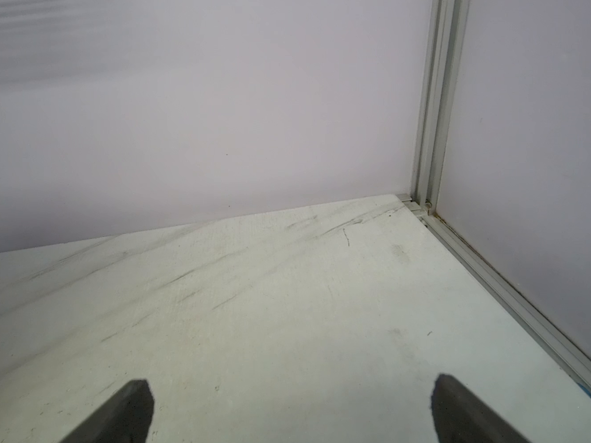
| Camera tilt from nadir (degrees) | 59 |
